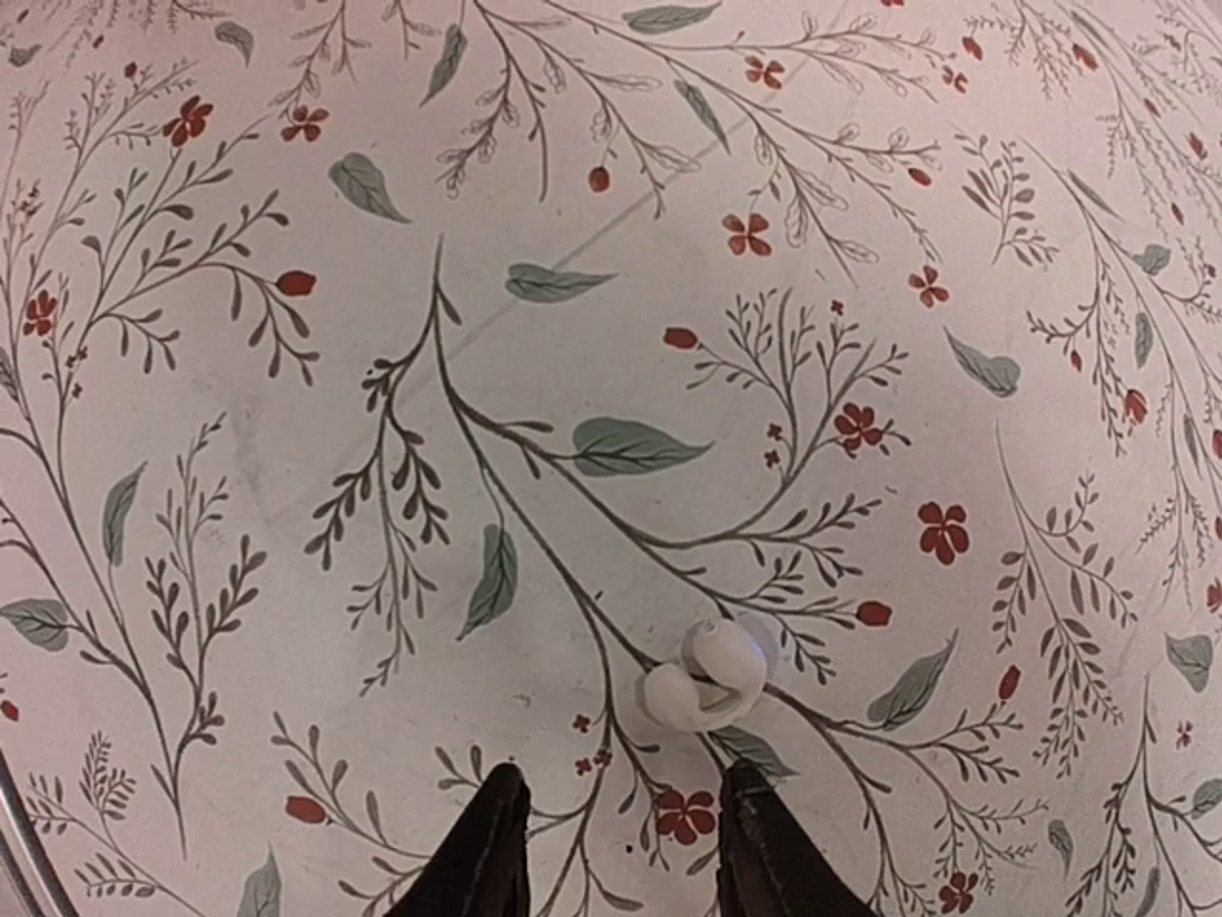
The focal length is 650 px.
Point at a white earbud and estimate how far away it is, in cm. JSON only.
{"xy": [722, 650], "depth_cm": 14.3}
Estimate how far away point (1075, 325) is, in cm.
16.8
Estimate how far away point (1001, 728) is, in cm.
14.5
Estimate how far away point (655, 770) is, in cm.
13.8
